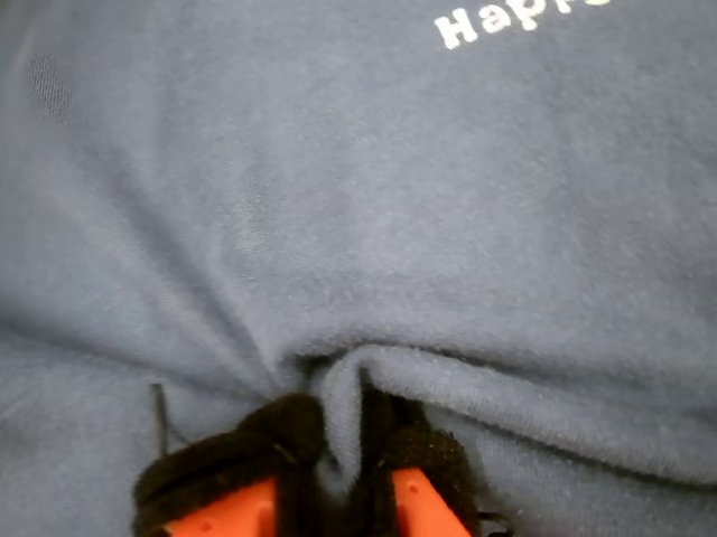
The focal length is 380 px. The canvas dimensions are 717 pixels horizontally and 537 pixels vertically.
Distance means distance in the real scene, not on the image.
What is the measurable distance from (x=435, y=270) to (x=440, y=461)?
0.167ft

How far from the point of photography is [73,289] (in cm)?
12.7

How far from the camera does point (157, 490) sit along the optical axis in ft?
0.250

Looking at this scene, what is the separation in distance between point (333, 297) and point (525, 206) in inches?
2.49

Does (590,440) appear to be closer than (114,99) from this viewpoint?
Yes

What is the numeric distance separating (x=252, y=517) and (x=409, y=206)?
0.091 meters

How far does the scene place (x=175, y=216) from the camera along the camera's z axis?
0.128 m

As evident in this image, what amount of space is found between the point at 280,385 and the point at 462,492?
5.3cm

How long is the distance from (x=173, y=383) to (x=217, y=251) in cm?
4.3

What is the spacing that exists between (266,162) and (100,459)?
0.104 metres

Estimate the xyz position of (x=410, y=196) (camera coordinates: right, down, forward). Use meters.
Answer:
(0.026, -0.023, 0.120)

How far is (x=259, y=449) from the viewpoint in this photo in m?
0.083

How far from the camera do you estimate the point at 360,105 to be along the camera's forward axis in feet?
0.433

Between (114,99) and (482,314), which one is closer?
(482,314)

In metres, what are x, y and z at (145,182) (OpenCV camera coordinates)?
(-0.064, -0.030, 0.134)

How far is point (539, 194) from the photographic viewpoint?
0.114 meters

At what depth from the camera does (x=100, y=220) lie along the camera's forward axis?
13.1 cm

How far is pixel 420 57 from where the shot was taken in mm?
132

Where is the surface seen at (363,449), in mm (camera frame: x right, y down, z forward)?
(9, 43, 90)

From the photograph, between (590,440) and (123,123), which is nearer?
(590,440)

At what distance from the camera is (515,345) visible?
0.099 m
